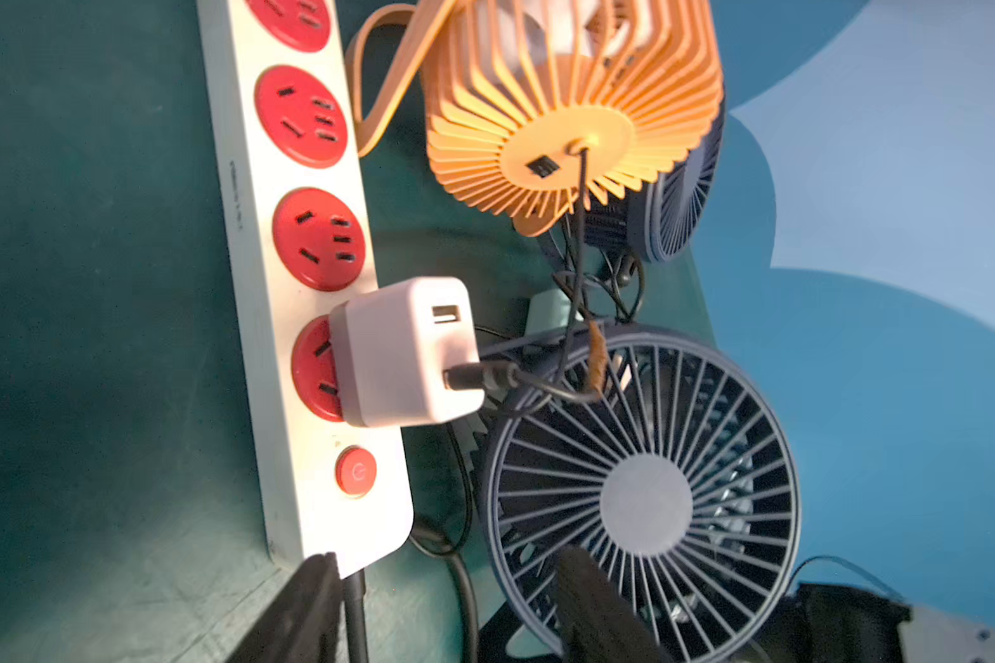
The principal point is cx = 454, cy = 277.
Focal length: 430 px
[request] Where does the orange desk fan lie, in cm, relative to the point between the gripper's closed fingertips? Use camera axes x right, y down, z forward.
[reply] (3.8, -13.1, 5.2)
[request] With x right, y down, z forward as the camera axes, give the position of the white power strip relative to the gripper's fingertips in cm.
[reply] (-3.9, 0.2, 4.3)
